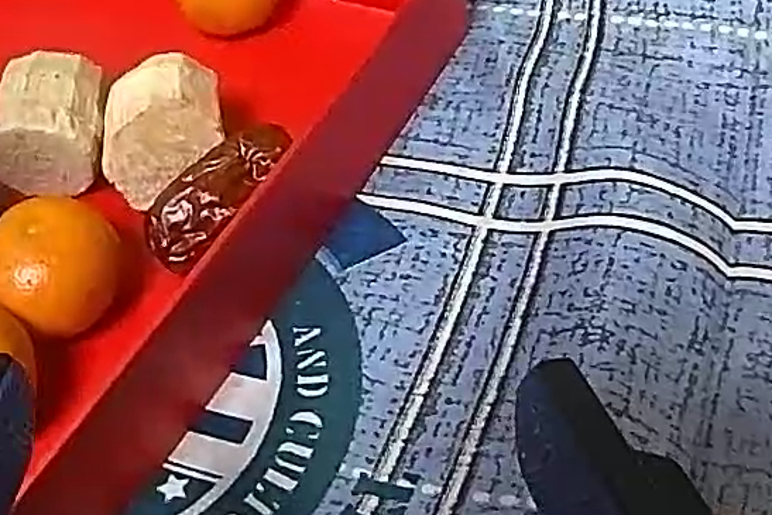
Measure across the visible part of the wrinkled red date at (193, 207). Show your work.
Real size ≈ 4.1 cm
Endpoints: (154, 254), (264, 124)
Size in pixels = sqrt((264 - 154)^2 + (254 - 124)^2) = 170 px
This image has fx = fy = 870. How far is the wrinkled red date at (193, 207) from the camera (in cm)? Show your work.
Depth = focal length * real size / size in pixels = 870 * 4.1 / 170 = 21.0 cm
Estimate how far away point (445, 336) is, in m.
0.187
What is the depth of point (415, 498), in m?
0.160
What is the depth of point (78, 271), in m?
0.192
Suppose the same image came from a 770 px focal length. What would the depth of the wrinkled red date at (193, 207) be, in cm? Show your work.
Depth = focal length * real size / size in pixels = 770 * 4.1 / 170 = 18.6 cm
